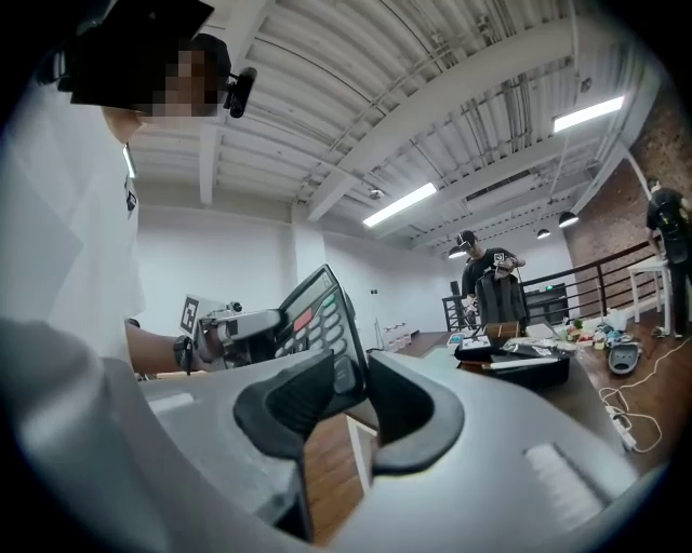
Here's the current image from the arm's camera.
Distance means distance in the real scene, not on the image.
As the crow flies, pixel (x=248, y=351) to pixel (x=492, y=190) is 390 cm.
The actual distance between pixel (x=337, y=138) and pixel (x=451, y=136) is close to 152 cm.
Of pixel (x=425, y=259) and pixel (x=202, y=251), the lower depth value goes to pixel (x=202, y=251).
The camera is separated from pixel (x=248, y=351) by 19 cm.
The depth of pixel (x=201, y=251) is 180 cm.
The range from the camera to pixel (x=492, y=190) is 232 cm.
